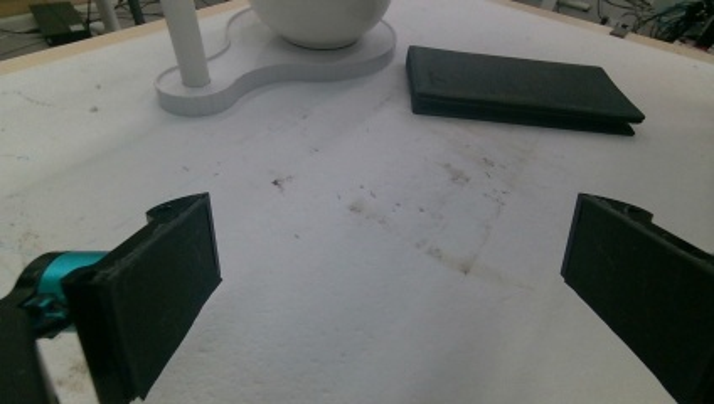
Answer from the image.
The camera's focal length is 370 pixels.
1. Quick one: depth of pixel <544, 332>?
17 cm
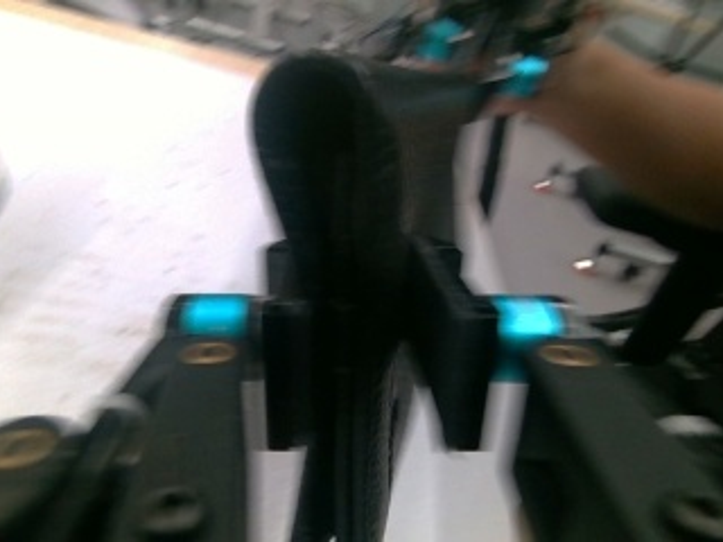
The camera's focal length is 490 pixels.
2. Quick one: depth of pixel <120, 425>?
6 cm
